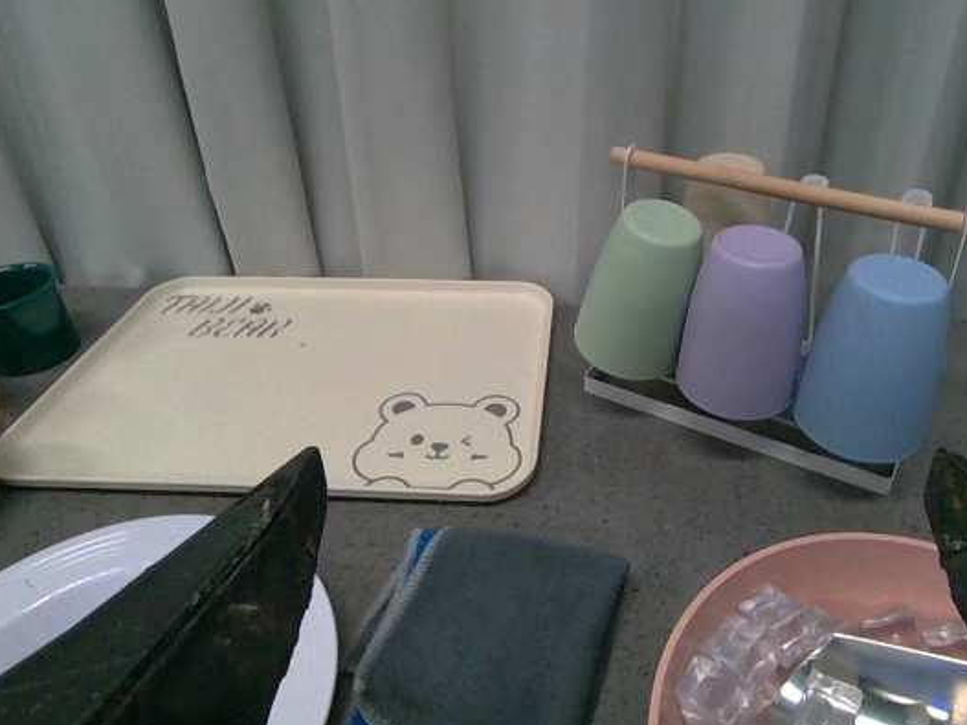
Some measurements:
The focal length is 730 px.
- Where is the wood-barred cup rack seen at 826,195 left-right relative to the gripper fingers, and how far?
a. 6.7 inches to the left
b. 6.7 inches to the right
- b.
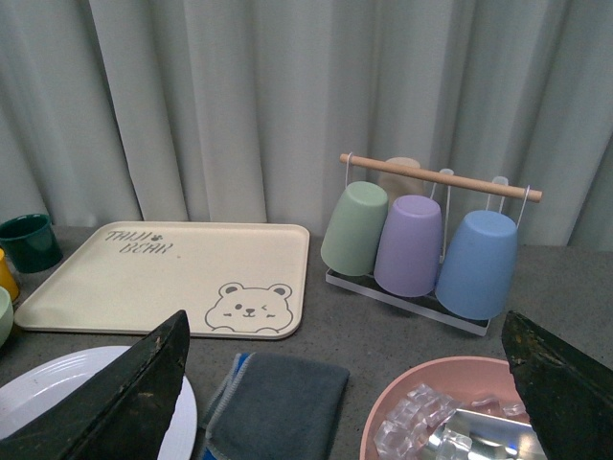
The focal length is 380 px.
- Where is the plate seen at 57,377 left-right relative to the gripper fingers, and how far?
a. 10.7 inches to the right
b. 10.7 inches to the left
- b.
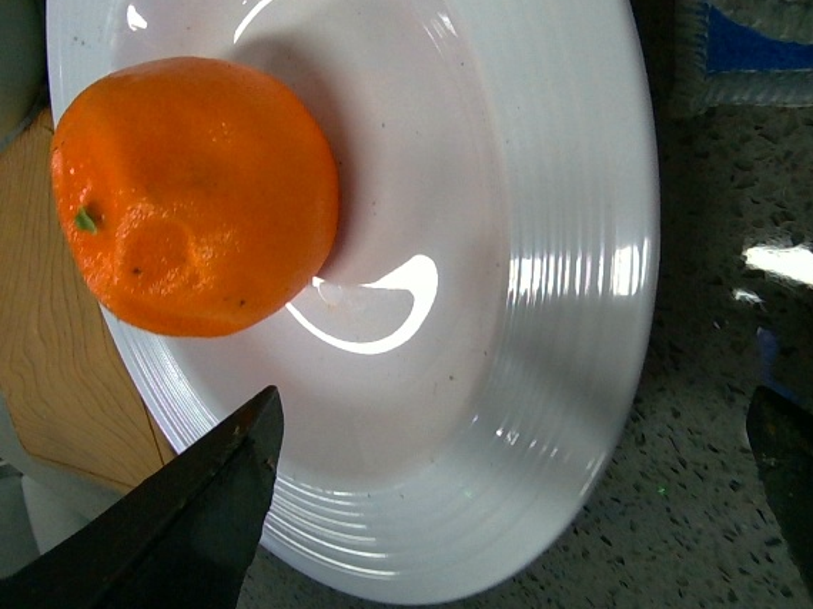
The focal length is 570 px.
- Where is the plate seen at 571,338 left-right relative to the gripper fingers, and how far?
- 0.5 inches to the right
